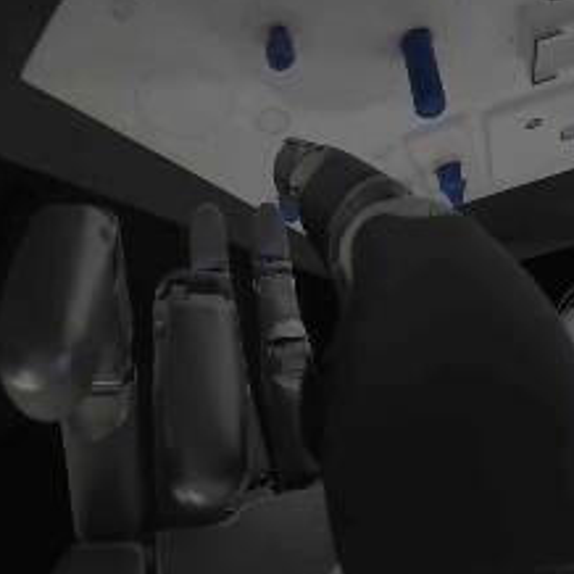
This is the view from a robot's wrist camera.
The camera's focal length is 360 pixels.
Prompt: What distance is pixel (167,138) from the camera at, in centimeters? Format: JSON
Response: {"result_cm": 23.6}

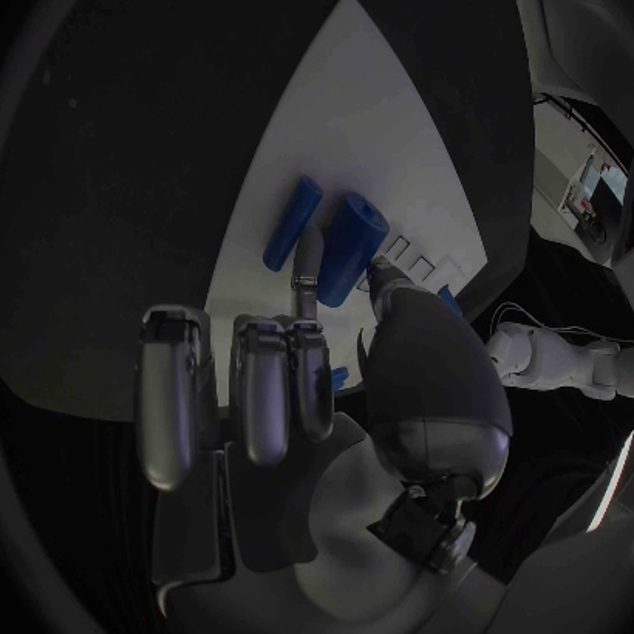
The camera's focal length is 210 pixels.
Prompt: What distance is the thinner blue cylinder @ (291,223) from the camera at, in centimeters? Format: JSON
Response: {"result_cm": 11.2}

